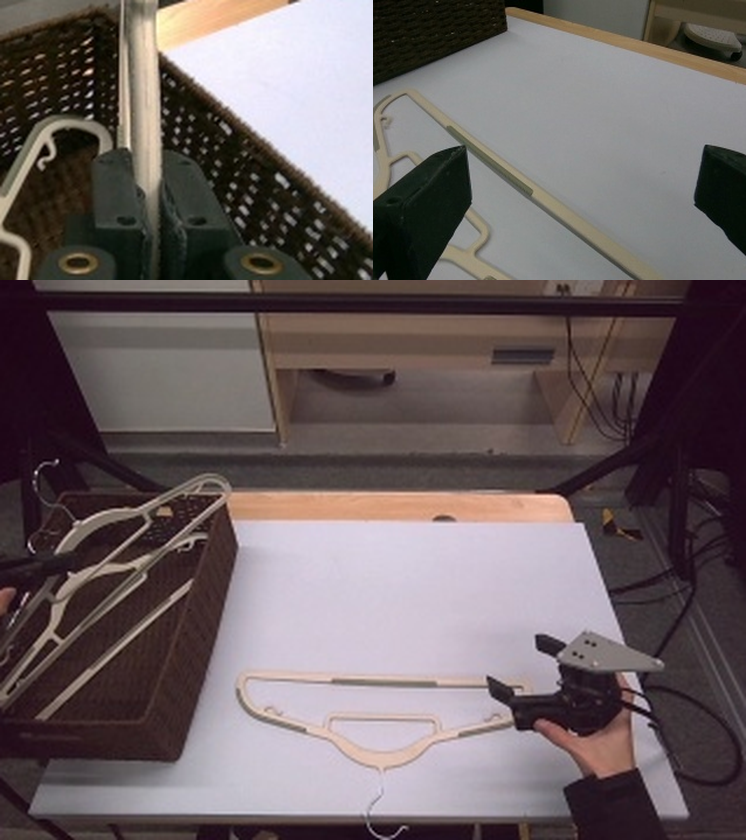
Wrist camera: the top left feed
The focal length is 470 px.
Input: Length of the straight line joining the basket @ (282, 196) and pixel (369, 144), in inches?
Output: 9.1 in
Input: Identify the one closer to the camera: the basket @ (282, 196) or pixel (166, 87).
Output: the basket @ (282, 196)
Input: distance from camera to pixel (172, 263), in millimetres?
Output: 83 mm
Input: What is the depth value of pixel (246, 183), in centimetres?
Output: 27.2 cm
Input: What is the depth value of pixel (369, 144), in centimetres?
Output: 45.4 cm
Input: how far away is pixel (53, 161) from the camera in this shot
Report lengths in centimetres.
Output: 36.9 cm
